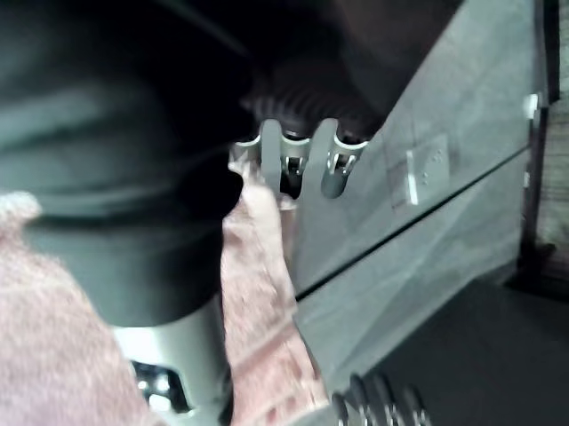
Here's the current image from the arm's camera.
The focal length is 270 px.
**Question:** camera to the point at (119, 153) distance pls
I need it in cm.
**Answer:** About 4.3 cm.

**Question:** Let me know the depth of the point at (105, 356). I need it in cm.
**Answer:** About 22.3 cm.

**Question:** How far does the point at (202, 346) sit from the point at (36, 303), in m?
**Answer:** About 0.200 m.

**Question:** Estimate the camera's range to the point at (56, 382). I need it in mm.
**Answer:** About 209 mm.

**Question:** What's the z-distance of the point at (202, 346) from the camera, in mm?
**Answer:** About 72 mm.

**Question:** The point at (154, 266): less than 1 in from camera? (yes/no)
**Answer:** No.

